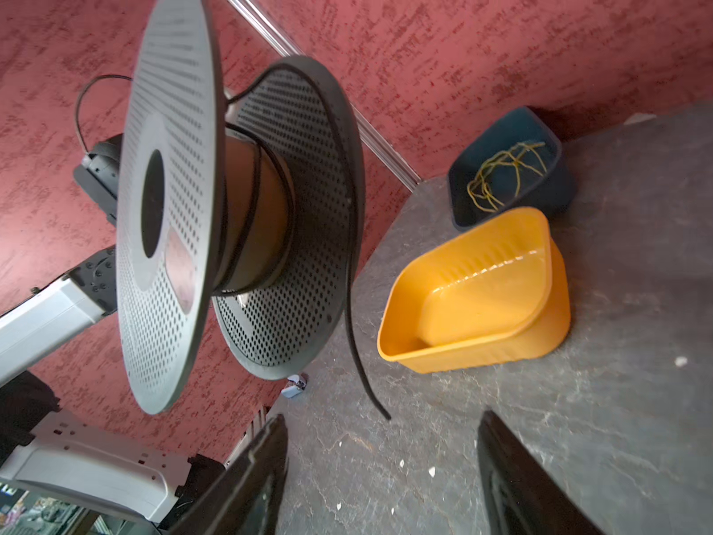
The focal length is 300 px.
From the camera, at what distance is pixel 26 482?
0.379 metres

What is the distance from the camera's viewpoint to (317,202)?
16.1 cm

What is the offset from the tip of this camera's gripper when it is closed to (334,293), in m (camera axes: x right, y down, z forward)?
(-0.016, -0.036, 0.057)

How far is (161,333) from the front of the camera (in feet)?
0.456

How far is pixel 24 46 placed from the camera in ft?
2.012

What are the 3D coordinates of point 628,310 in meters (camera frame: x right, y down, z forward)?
(0.244, 0.036, 0.252)

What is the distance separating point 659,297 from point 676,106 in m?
0.274

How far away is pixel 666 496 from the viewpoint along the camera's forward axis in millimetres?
180

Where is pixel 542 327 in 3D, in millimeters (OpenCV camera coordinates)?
(167, 50, 258)

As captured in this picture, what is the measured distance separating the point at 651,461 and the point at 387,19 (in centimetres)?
63.0

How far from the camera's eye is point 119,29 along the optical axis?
0.657m

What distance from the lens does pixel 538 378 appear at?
0.933ft

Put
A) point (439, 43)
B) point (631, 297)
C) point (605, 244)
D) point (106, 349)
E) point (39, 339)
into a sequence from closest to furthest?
point (631, 297) → point (605, 244) → point (39, 339) → point (439, 43) → point (106, 349)

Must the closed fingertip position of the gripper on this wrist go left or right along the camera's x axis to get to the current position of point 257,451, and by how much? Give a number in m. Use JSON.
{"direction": "left", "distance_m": 0.032}

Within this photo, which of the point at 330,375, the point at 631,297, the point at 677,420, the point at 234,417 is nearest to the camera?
the point at 677,420

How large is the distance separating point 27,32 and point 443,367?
0.940 meters

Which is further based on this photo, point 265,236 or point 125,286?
point 125,286

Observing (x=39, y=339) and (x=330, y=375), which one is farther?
(x=330, y=375)

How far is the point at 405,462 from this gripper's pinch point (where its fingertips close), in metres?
0.316

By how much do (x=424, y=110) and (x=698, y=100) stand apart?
431 mm

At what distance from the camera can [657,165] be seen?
0.302 metres

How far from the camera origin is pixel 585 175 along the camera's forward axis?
373 mm

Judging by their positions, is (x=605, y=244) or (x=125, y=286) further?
(x=605, y=244)

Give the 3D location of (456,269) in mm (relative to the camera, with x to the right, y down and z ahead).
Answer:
(153, 2, 447)

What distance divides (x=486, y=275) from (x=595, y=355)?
174 mm

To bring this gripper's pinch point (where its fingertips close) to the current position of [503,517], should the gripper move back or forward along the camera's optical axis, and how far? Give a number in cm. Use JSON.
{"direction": "back", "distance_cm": 2.0}

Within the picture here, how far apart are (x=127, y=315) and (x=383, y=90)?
0.655 metres
